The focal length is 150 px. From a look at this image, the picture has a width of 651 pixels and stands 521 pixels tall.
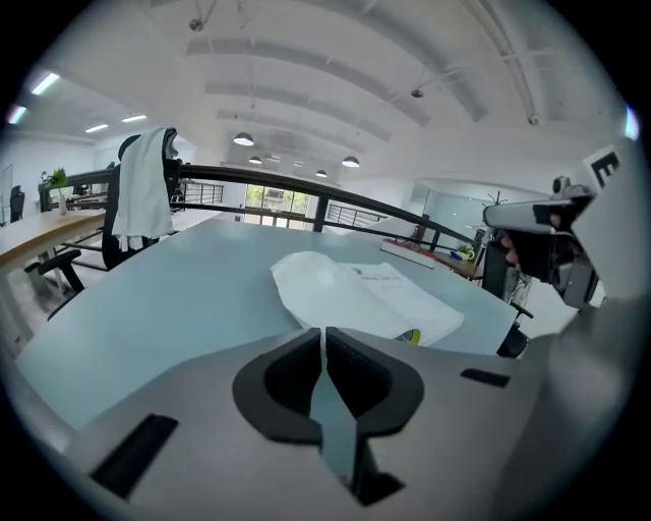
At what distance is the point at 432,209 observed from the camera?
4.622 m

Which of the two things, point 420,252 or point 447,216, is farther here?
point 447,216

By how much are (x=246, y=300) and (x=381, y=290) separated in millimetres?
270

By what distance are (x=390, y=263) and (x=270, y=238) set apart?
1.564 ft

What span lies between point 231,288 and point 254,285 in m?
0.042

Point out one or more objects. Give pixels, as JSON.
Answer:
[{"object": "book", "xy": [356, 296]}]

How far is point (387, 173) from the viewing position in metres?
4.416

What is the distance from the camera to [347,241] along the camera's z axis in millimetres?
788

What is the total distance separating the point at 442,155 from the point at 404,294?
14.226 ft

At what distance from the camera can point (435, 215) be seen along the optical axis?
4519 millimetres

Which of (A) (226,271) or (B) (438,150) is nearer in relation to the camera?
(A) (226,271)

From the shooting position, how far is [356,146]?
480.7cm

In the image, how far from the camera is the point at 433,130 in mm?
2777

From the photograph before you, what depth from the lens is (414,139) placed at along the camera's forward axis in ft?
11.011

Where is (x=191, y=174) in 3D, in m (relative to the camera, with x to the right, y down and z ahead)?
(-0.732, -0.448, 0.628)

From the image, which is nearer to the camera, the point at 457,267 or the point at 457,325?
the point at 457,325

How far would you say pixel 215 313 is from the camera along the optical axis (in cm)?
17.6

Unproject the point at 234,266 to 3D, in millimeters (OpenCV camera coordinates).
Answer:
(-199, 23, 309)
